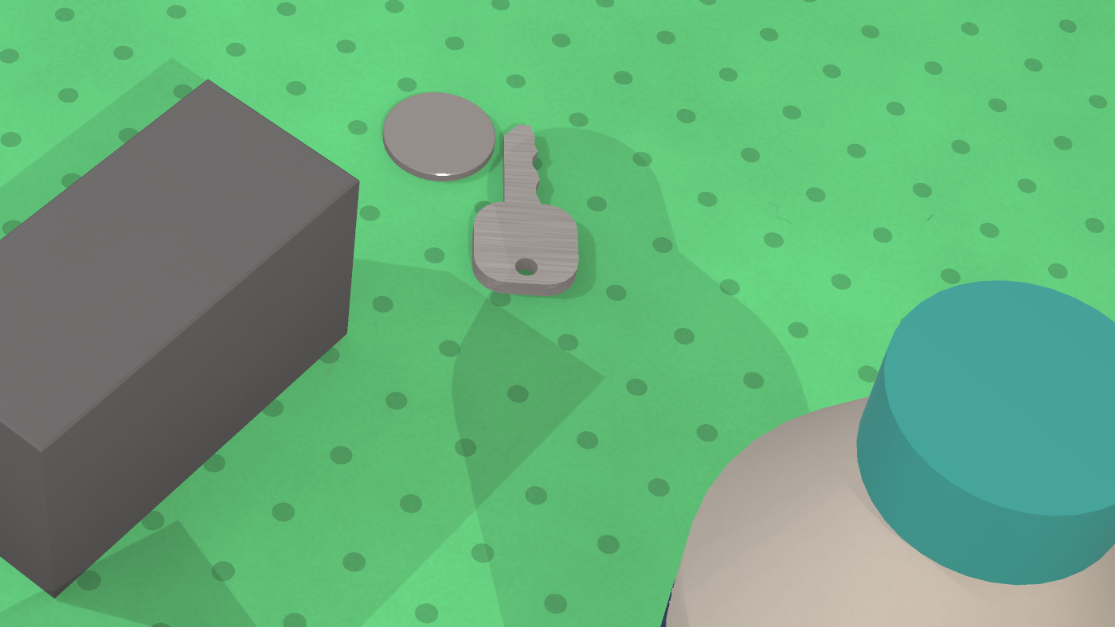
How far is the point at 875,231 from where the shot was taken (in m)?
0.437

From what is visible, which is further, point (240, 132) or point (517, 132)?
point (517, 132)

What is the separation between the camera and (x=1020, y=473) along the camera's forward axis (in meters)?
0.237

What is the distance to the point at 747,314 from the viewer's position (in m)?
0.421

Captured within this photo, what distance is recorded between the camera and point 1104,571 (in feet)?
0.831

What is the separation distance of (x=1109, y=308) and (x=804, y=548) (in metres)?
0.191

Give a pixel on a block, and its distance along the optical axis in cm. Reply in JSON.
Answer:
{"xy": [159, 321], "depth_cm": 35.4}

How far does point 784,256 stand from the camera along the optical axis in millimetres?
431

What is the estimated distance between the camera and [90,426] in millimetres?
345

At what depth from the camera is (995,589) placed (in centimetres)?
24.7

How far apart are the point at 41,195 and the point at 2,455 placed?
0.275ft

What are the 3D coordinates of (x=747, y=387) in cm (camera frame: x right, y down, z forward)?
(3.3, 1.3, 41.1)

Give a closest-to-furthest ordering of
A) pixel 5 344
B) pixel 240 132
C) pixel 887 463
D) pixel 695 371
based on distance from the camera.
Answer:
pixel 887 463 → pixel 5 344 → pixel 240 132 → pixel 695 371

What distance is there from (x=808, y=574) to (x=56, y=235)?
0.153 metres

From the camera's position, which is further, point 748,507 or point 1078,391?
point 748,507

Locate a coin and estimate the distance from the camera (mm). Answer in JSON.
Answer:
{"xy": [439, 137], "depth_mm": 436}

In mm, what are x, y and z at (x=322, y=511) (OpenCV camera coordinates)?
(-38, 32, 385)

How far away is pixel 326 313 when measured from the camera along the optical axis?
395 millimetres

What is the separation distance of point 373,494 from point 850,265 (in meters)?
0.102
